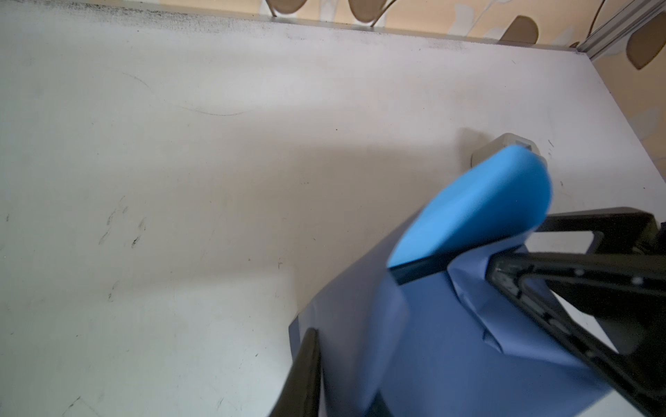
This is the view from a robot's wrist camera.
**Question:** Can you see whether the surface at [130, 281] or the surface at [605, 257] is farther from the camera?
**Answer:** the surface at [130, 281]

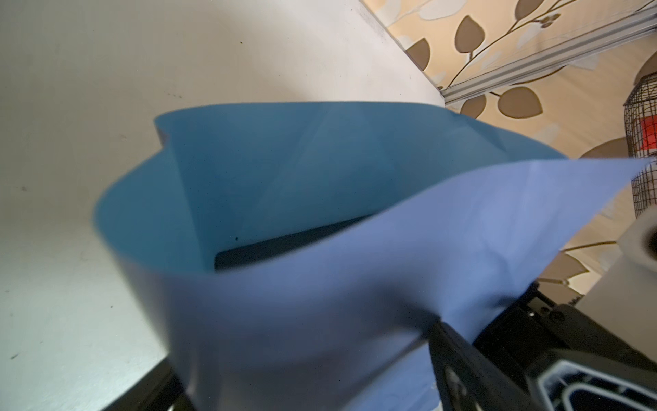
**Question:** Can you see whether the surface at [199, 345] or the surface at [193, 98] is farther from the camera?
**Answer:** the surface at [193, 98]

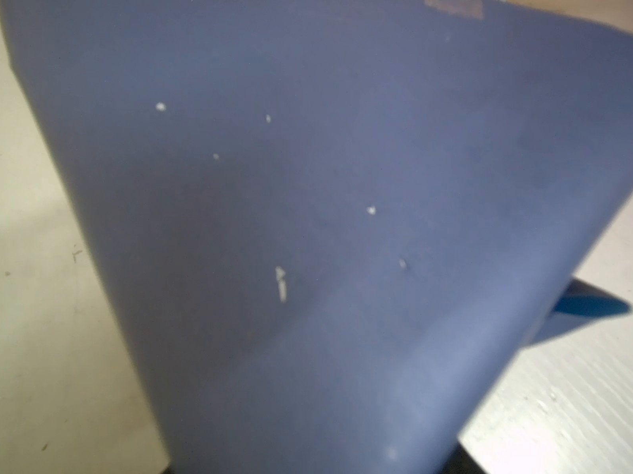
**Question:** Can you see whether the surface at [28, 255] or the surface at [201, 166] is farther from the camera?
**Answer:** the surface at [28, 255]

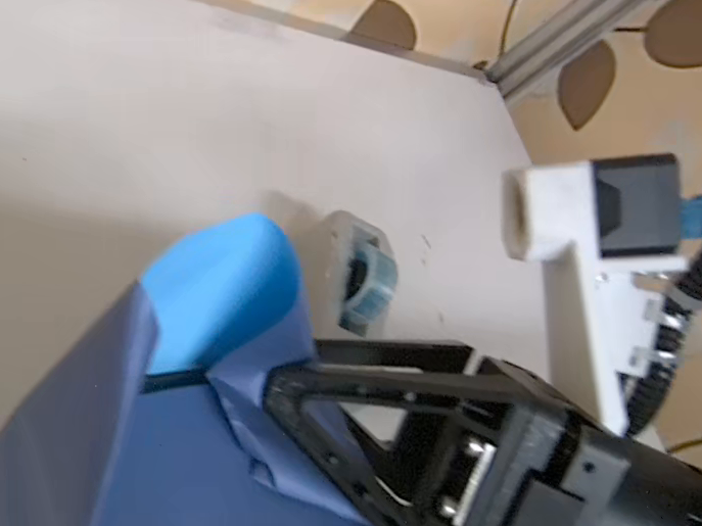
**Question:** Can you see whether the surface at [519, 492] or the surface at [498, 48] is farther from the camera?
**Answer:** the surface at [498, 48]

